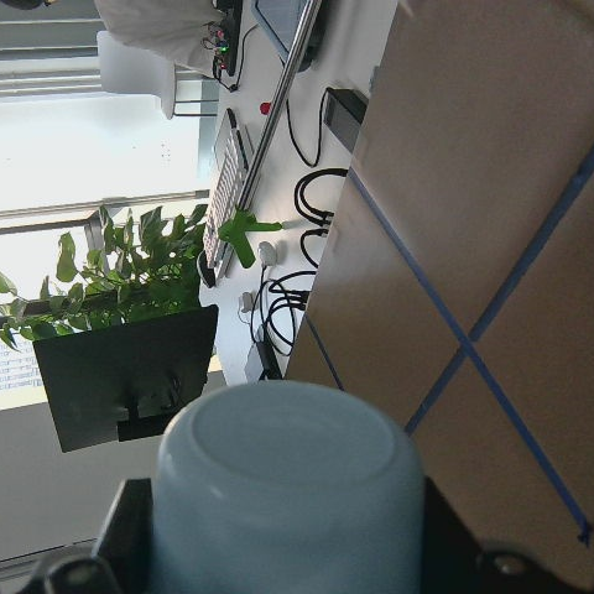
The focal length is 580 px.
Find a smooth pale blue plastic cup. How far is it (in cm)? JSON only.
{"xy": [288, 483], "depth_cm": 10.8}
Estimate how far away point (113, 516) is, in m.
0.14
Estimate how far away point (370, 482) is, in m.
0.11
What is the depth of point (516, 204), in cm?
40.3
